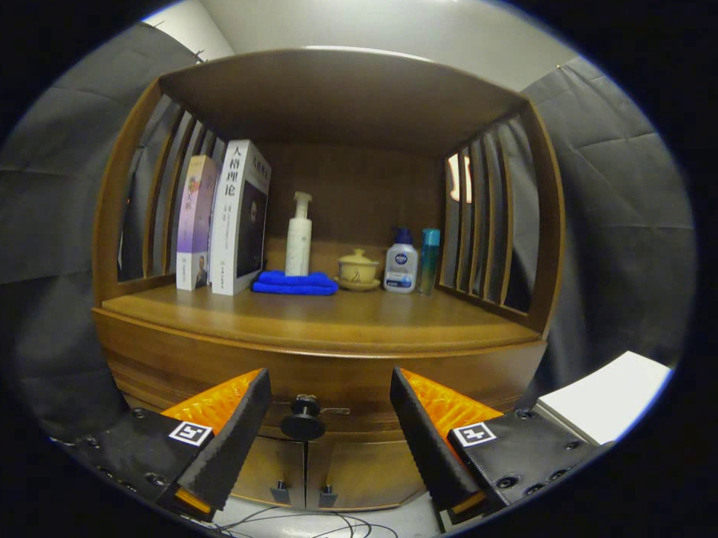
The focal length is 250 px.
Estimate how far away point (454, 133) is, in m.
0.37
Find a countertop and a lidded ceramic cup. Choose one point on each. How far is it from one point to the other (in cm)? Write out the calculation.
Countertop: at (316, 317), depth ≈ 27.5 cm
Lidded ceramic cup: at (359, 270), depth ≈ 43.1 cm
Offset in the image plane ≈ 8.9 cm
Depth offset = 43.1 - 27.5 = 15.6 cm
Straight-line distance = √(offset in the image plane² + depth offset²) = √(8.9² + 15.6²) = 18.0 cm
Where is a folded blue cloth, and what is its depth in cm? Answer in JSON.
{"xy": [294, 282], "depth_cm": 38.4}
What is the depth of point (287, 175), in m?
0.52
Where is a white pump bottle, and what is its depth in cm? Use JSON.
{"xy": [299, 238], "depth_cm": 43.3}
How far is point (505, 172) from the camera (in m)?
0.28
